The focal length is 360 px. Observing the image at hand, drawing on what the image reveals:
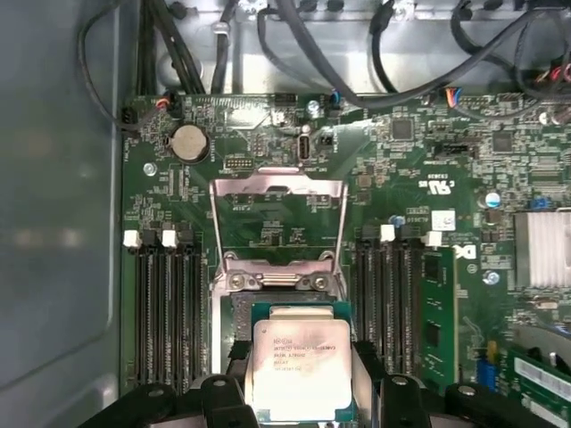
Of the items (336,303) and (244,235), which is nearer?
(336,303)

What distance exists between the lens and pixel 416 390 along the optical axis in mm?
103

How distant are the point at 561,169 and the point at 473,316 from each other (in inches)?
3.93

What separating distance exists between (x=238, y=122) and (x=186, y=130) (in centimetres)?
3.0

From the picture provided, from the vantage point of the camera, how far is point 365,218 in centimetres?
20.2

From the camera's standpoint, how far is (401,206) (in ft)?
0.665

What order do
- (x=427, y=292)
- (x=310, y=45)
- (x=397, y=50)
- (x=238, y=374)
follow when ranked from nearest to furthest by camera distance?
(x=238, y=374) < (x=310, y=45) < (x=427, y=292) < (x=397, y=50)

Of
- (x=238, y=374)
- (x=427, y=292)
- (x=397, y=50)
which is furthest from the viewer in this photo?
(x=397, y=50)

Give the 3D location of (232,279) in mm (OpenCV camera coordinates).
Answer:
(-28, 34, 197)

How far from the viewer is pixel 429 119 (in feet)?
0.673

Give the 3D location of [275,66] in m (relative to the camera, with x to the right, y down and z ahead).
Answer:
(-0.005, -0.095, 0.221)

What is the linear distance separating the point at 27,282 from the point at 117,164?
0.290 ft

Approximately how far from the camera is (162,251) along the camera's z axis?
0.196m

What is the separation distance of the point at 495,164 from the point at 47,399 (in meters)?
0.251

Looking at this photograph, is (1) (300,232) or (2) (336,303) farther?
(1) (300,232)

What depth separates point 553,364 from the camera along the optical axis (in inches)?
5.95

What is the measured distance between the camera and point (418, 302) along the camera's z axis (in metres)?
0.193

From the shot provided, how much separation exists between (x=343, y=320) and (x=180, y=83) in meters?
0.172

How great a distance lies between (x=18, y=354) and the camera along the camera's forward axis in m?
0.128

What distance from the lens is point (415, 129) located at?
205 mm

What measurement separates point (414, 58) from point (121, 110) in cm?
17.9

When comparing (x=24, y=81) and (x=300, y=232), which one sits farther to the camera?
(x=300, y=232)

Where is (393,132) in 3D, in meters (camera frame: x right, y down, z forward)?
(0.064, -0.050, 0.205)
